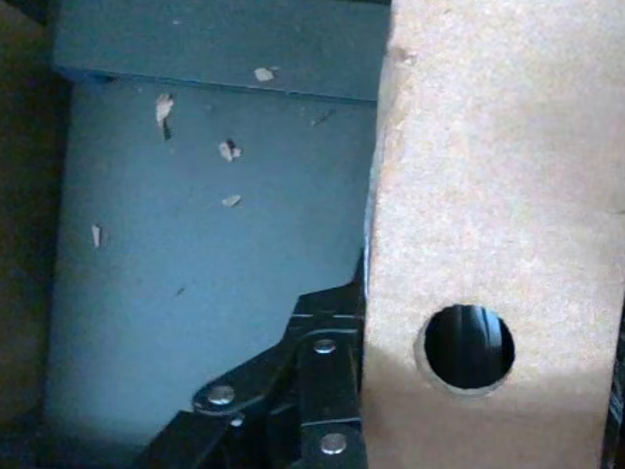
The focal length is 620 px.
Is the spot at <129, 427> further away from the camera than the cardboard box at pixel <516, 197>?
Yes.
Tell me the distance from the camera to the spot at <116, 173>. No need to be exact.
270 millimeters, roughly.
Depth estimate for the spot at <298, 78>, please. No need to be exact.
That's 246 millimeters.
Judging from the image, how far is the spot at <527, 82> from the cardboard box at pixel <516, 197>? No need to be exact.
22 millimeters
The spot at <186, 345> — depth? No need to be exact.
Depth: 277 millimeters.
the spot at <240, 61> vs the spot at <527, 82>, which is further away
The spot at <240, 61> is further.
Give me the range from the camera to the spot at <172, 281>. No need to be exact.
It's 272 millimeters away.
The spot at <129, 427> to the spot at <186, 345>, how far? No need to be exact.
I'd say 46 millimeters.
